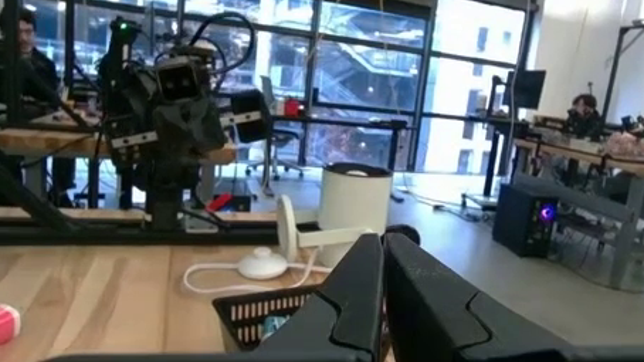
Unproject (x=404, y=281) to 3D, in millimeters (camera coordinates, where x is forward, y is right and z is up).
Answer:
(83, 15, -18)

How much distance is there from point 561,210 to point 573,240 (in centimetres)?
31.3

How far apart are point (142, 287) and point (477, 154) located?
492.8 centimetres

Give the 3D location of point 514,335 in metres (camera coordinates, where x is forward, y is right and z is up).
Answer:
(0.060, 0.026, -0.021)

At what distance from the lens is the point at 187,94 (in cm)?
56.5

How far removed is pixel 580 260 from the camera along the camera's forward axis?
3.190 meters

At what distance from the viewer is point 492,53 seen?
494.0 cm

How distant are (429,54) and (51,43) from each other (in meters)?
3.382

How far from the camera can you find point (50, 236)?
682 mm

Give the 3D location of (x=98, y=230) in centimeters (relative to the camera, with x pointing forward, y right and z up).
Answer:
(70.2, -33.0, -7.4)

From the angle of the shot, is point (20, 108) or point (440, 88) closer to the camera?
point (20, 108)

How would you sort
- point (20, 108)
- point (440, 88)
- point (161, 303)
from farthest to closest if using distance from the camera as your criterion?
point (440, 88) > point (20, 108) > point (161, 303)

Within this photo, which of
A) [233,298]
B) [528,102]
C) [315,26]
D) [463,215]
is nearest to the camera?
[233,298]

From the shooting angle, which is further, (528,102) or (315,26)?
(315,26)

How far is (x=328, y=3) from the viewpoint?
4.448m

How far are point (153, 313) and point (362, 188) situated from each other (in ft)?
1.009

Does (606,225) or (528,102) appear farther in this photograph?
(528,102)

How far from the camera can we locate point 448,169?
505.4 cm

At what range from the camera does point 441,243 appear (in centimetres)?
338.8

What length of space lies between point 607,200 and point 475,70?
2372 mm

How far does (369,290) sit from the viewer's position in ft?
0.248

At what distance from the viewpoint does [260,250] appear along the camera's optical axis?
67.4 cm

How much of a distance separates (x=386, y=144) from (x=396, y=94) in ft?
1.731
